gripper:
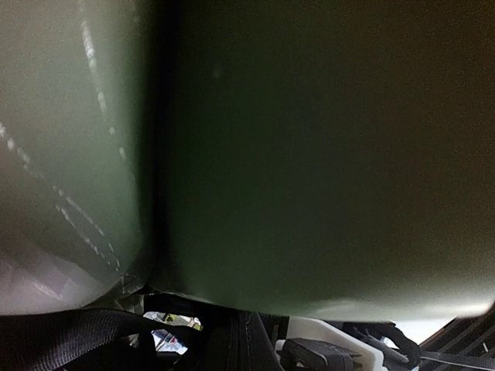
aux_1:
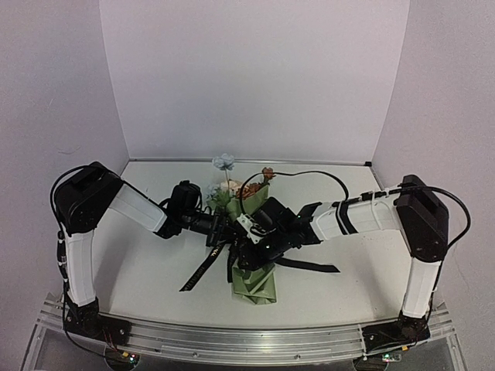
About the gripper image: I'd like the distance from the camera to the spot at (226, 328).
7.3 centimeters.
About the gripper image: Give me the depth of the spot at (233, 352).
6.3 centimeters.
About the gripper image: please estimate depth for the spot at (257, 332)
7.1 centimeters.
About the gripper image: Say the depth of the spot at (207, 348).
6.3 centimeters.
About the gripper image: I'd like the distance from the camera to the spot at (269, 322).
14.3 centimeters.
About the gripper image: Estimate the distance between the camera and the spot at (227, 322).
7.7 centimeters.
